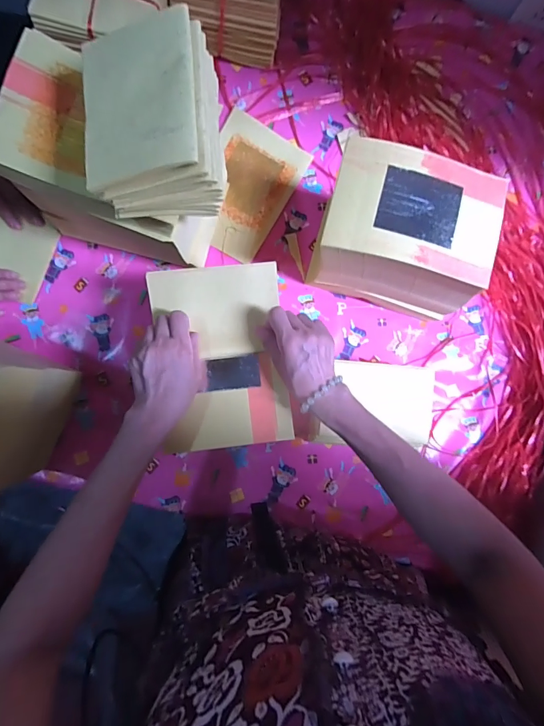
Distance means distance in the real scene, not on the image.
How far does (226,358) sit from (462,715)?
15.05 inches

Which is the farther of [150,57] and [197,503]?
[197,503]

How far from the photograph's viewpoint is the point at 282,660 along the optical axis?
0.237 metres

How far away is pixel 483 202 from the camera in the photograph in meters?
0.506

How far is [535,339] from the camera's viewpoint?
62.9 centimetres

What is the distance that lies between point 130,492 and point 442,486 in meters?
0.307

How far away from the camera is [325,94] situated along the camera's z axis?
26.34 inches

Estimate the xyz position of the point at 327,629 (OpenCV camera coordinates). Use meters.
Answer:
(0.040, 0.190, 0.276)

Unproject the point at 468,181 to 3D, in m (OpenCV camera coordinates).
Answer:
(0.266, -0.245, 0.507)

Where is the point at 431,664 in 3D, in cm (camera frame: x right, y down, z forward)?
(9.8, 18.4, 23.7)

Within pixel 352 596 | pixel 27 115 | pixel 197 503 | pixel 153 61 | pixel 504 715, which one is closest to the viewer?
pixel 504 715

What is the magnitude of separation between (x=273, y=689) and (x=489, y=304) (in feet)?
2.127

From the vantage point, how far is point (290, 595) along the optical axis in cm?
31.0

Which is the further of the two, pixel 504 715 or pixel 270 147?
pixel 270 147

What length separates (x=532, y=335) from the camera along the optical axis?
63.0cm

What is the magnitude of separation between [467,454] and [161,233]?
0.584m

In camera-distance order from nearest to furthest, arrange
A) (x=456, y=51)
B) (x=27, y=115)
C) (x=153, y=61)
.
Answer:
(x=153, y=61) < (x=27, y=115) < (x=456, y=51)

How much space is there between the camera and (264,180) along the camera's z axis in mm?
652

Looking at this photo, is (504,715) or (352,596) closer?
(504,715)

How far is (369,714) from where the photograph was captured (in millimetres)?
216

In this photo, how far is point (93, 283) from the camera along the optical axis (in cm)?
62.2

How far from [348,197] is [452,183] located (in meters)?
0.139

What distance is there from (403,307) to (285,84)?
0.446 metres
